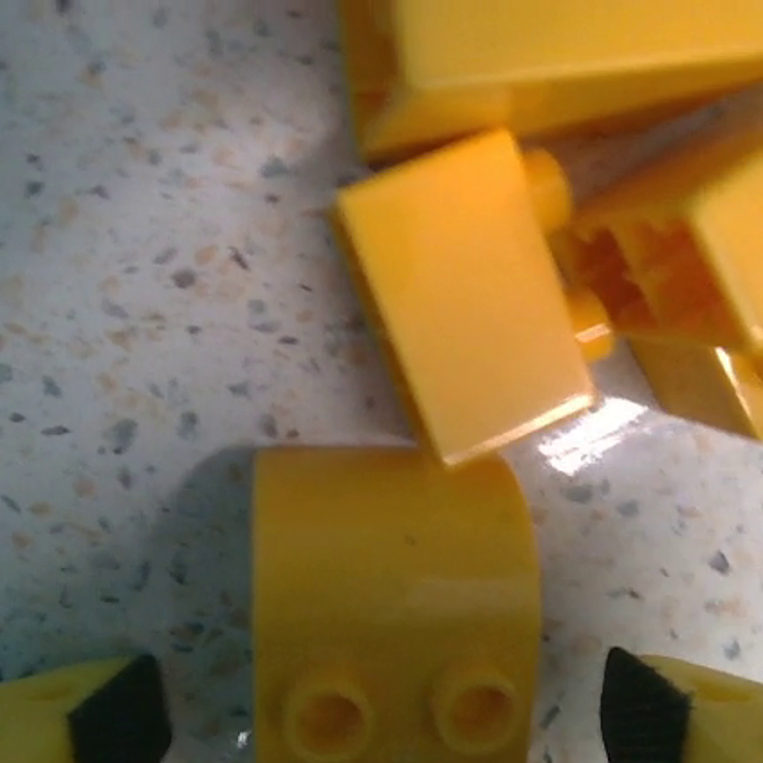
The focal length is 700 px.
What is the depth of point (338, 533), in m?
0.08
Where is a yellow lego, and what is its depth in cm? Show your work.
Location: (397, 578)
Edge pixels: (255, 657), (536, 657)
Span in pixels = 536 - 255 = 281 px
True span: about 3.1 cm
Depth = focal length * true span / span in pixels = 700 * 3.1 / 281 = 7.7 cm
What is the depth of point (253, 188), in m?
0.08
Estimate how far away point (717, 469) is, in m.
0.10
